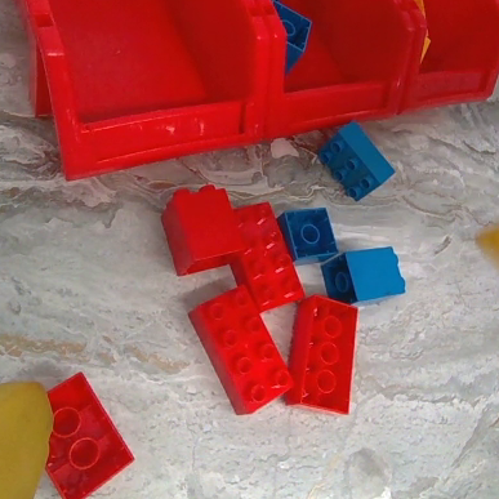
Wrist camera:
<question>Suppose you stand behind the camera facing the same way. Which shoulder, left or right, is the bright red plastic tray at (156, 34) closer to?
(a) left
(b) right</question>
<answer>(a)</answer>
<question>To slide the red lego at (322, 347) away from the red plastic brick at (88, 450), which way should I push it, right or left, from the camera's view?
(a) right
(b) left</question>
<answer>(a)</answer>
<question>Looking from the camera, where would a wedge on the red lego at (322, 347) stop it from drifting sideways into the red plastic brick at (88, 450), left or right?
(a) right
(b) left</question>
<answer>(b)</answer>
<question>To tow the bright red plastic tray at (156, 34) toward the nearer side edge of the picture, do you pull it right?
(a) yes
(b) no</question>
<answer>(b)</answer>
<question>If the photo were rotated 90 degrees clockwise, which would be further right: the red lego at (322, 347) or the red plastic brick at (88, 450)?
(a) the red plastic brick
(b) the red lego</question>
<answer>(b)</answer>
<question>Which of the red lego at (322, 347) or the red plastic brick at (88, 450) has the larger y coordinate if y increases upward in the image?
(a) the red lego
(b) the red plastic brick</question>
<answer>(a)</answer>
